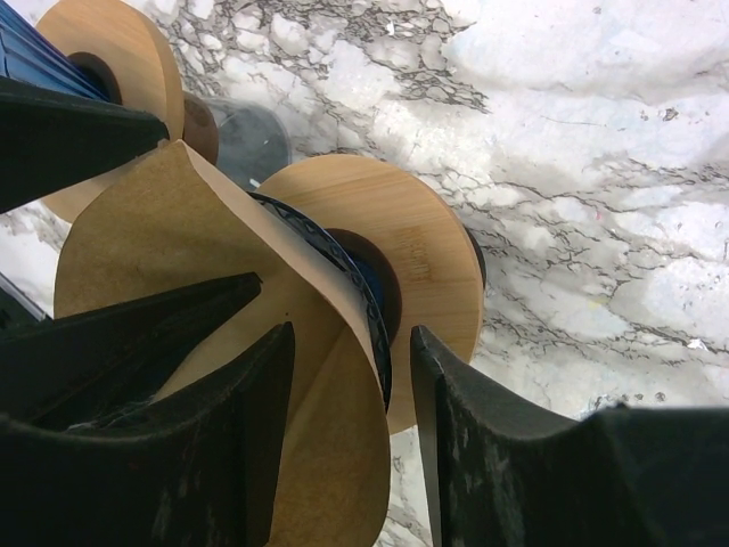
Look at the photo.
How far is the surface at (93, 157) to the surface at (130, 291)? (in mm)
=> I get 47 mm.
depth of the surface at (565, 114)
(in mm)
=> About 274 mm.
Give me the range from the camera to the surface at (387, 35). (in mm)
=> It's about 312 mm away.
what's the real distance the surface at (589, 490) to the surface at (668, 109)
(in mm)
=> Just about 290 mm.
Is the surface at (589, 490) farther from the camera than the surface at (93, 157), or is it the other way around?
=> Farther: the surface at (93, 157)
